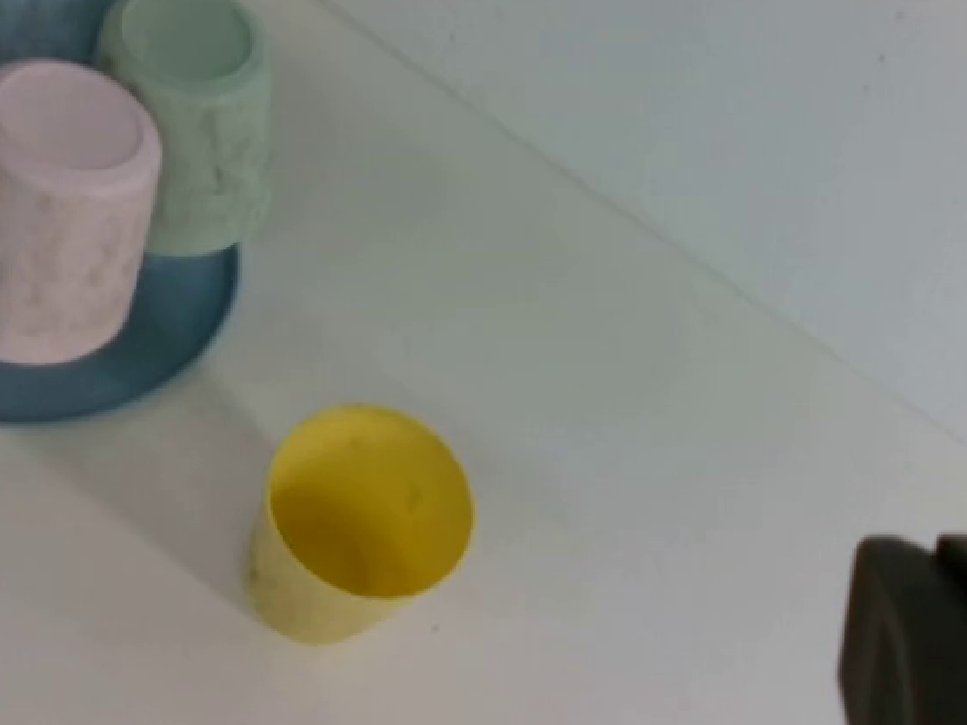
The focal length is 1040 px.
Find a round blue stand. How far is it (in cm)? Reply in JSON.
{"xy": [185, 294], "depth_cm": 48.1}
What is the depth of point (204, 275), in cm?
48.9
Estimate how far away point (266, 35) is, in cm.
58.6
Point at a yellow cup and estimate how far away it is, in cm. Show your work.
Location: (366, 515)
Opposite edges: (334, 641), (393, 413)
Span in the image = √((393 - 334)² + (641 - 413)²) = 236 px
Physical span ≈ 9.3 cm
Depth = focal length × physical span / span in the image = 1040 × 9.3 / 236 = 41.0 cm
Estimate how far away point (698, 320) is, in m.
0.61
